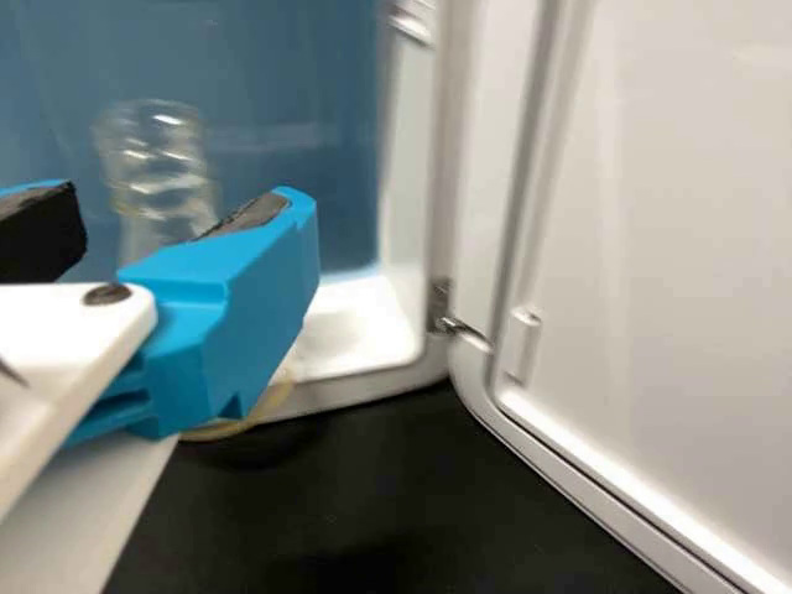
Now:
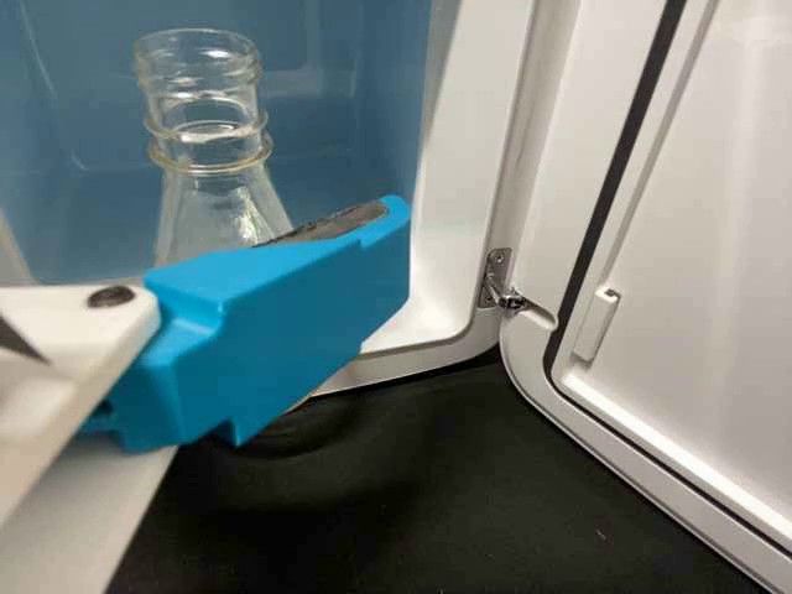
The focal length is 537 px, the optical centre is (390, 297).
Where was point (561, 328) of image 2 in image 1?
[494, 350]
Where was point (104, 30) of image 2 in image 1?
[113, 99]
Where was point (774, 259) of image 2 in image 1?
[650, 277]
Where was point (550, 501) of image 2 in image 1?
[492, 518]
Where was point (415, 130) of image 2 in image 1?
[377, 174]
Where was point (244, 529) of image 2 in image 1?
[200, 538]
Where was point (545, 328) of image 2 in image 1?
[483, 351]
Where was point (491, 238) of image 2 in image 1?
[433, 267]
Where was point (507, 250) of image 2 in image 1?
[450, 281]
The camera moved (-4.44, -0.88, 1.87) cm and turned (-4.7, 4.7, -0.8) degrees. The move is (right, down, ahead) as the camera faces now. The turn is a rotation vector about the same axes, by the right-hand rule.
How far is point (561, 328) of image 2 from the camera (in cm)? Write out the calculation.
Match in image 1: (494, 350)
Lens distortion: small
Corrected for the turn = (494, 350) rotated by (4.7, -4.7, 0.8) degrees = (448, 306)
Parallax in x = 448 - 561 = -113 px
Pixels from centre = 448 - 390 = 58 px
Depth = (focal length · move right - pixels from centre · move ahead) / parallax = (537 · (-4.44) - 58 · 1.87) / (-113) = (-2384.28 - 108.46) / (-113) = -2492.74 / (-113) = 22.1 cm
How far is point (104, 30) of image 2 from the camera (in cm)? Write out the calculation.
Match in image 1: (113, 99)
Lens distortion: small
Corrected for the turn = (113, 99) rotated by (4.7, -4.7, 0.8) degrees = (47, 31)
Parallax in x = 47 - 104 = -57 px
Pixels from centre = 47 - 390 = -343 px
Depth = (focal length · move right - pixels from centre · move ahead) / parallax = (537 · (-4.44) - (-343) · 1.87) / (-57) = (-2384.28 - (-641.41)) / (-57) = -1742.87 / (-57) = 30.6 cm
